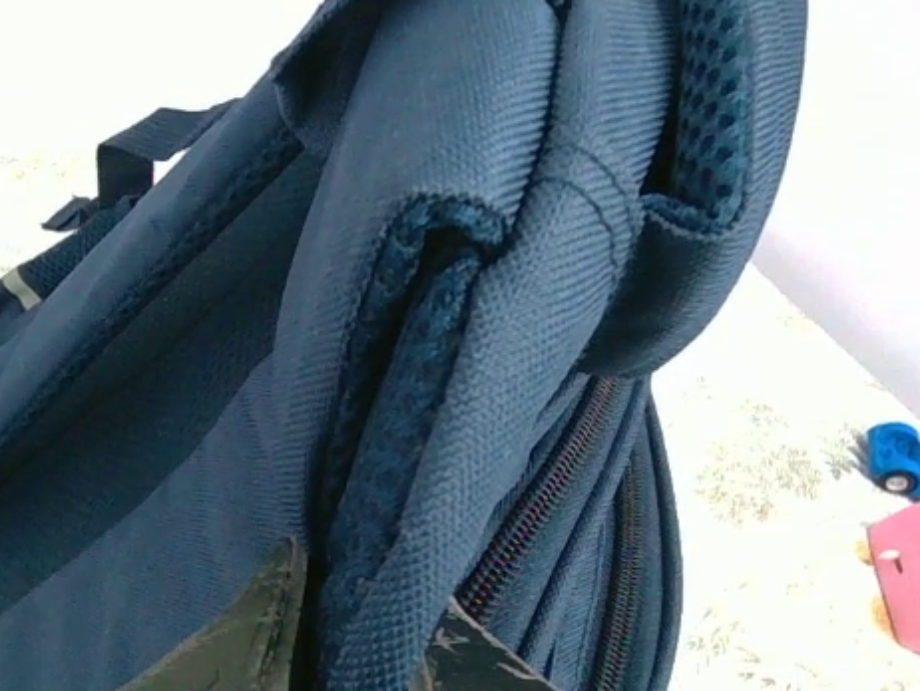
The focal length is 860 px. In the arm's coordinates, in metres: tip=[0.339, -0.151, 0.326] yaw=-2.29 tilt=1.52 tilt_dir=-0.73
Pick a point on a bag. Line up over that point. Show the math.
Bag: at (335, 335)
Spot straight below the gripper: (354, 560)
Gap right in the image: about -0.019 m
Gap up in the image: about -0.004 m
Image right, in the arm's axes = (cos(yaw), sin(yaw)) = (cos(-2.29), sin(-2.29)) = (-0.659, -0.752)
Image up, in the arm's axes = (-sin(yaw), cos(yaw)) = (0.752, -0.659)
Move = gap right * image right + gap up * image up = -0.019 * (-0.659, -0.752) + (-0.004) * (0.752, -0.659) = (0.010, 0.017) m
New position = tip + move = (0.339, -0.151) + (0.010, 0.017) = (0.349, -0.134) m
Length of the move = sqrt(0.010^2 + 0.017^2) = 0.01972 m
Lined up already (within 0.02 m)? 0.01972 < 0.02, so yes
